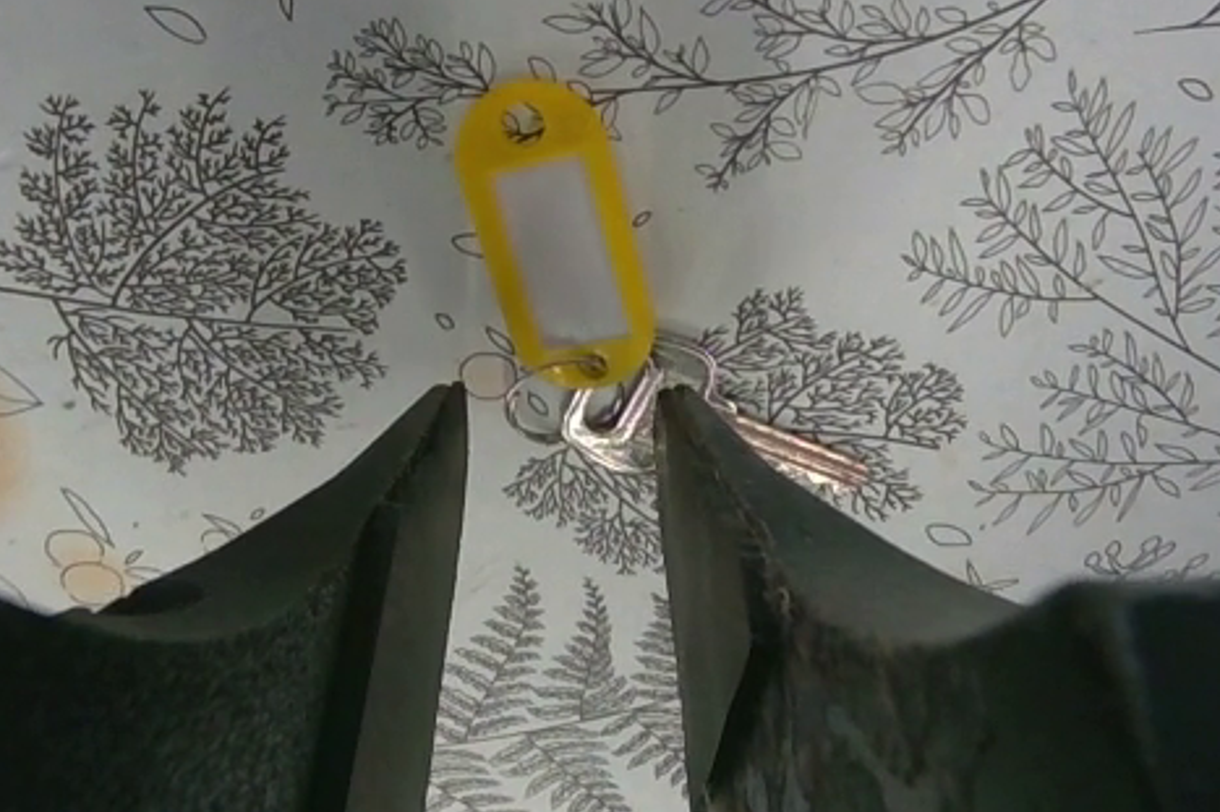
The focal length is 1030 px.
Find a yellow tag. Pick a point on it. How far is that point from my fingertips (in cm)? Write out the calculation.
Where the fingertips would meet: pixel (563, 411), depth: about 14.9 cm
Yellow tag: pixel (534, 152), depth: about 14.5 cm
Forward = object depth - fingertip depth = 14.5 - 14.9 = -0.4 cm
Right of the fingertips: about -0.4 cm
Down from the fingertips: about -3.7 cm
Straight-line distance = sqrt(forward^2 + right^2 + down^2) = sqrt((-0.4)^2 + (-0.4)^2 + (-3.7)^2) = 3.7 cm
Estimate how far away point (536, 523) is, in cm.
17.5
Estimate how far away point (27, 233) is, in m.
0.148
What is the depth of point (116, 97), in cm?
13.9
